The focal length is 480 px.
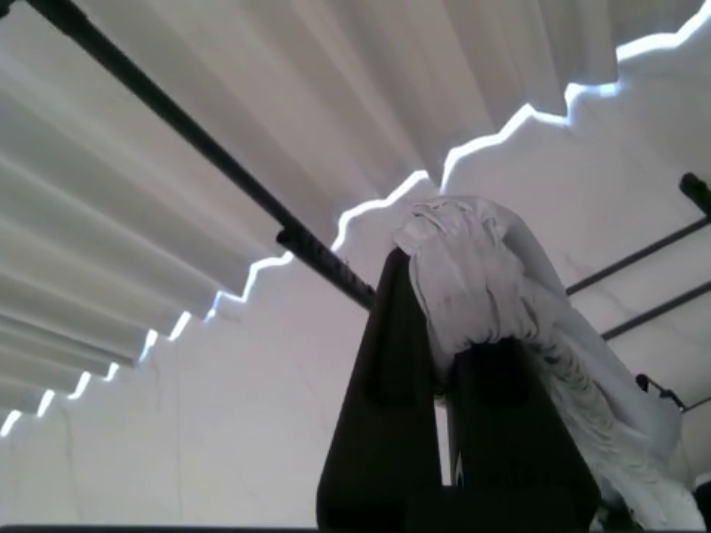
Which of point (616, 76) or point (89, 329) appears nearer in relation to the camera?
point (616, 76)

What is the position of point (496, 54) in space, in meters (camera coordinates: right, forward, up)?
(0.377, 1.252, 0.565)

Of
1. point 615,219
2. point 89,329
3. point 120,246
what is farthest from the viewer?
point 89,329

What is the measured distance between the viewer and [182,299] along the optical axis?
5.380 ft

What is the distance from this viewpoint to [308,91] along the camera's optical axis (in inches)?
47.15

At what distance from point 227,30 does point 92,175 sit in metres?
0.506

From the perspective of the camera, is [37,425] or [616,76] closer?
[616,76]

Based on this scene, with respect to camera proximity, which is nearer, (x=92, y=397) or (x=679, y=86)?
(x=679, y=86)

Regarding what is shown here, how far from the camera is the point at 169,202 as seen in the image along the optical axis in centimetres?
136.4

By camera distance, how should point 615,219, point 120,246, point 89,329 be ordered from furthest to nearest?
point 89,329 → point 120,246 → point 615,219

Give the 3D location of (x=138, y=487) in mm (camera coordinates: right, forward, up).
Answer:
(-681, 1541, -698)

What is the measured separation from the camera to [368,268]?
148.7 cm

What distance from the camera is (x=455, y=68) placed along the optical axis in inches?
49.07

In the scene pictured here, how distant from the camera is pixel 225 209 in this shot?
4.648ft

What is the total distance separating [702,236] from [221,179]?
47.46 inches

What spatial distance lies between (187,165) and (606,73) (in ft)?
3.862

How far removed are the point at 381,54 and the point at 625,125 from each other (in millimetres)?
703

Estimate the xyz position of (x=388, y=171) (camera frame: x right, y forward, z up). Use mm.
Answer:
(104, 1475, 293)

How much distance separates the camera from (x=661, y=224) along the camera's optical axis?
1.118m

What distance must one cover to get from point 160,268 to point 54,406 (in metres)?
0.854

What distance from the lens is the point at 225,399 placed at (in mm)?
1534

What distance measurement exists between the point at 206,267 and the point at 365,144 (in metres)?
0.641

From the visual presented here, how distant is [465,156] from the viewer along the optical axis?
1486 mm
